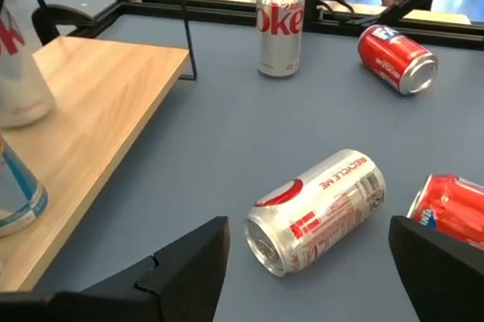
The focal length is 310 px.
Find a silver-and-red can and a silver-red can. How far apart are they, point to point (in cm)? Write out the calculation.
Silver-and-red can: at (403, 62), depth ≈ 42.5 cm
Silver-red can: at (302, 217), depth ≈ 22.9 cm
Difference in the image plane ≈ 24.1 cm
Depth difference = 42.5 - 22.9 = 19.6 cm
Straight-line distance = √(difference in the image plane² + depth difference²) = √(24.1² + 19.6²) = 31.1 cm
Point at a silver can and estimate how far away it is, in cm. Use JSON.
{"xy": [10, 89], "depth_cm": 27.3}
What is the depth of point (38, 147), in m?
0.28
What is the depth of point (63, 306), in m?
0.04
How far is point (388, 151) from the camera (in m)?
0.37
